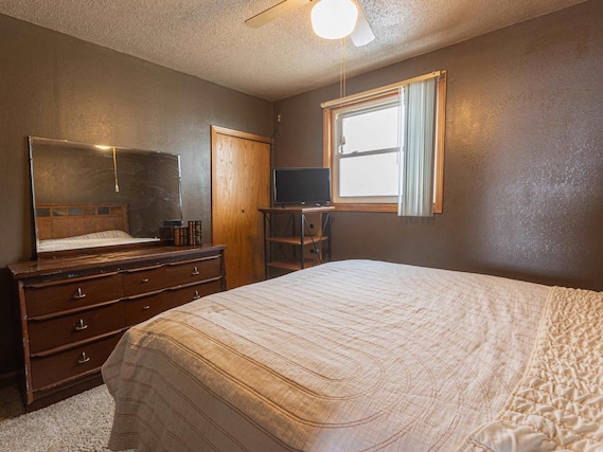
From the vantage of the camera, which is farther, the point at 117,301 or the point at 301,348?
the point at 117,301

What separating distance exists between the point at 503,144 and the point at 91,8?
118 inches

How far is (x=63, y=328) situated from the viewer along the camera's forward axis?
1.81m

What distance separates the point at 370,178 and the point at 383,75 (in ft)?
3.19

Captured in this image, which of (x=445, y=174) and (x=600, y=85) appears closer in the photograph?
(x=600, y=85)

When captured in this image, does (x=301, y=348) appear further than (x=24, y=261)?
No

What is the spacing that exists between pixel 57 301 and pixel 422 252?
2.75 metres

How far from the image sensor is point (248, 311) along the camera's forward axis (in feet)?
4.00

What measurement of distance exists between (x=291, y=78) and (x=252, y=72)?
424 mm

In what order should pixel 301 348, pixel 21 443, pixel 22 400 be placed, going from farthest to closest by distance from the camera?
pixel 22 400, pixel 21 443, pixel 301 348

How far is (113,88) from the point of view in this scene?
7.99ft

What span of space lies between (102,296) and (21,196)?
91cm

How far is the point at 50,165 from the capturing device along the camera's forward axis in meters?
2.11

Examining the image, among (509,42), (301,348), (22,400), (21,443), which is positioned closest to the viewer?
(301,348)

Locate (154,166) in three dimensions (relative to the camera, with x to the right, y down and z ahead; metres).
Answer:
(-1.37, -0.55, 2.72)

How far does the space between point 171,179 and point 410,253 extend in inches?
93.5

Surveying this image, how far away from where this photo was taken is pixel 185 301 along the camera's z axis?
2439 mm

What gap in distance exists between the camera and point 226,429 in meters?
0.76

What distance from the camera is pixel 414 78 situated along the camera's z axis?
2.61 meters

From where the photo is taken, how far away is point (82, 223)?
228 cm

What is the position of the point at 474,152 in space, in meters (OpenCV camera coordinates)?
(1.38, -0.58, 2.43)

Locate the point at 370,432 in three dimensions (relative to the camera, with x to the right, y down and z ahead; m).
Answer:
(0.14, 0.42, 0.62)

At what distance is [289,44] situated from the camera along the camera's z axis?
7.89ft
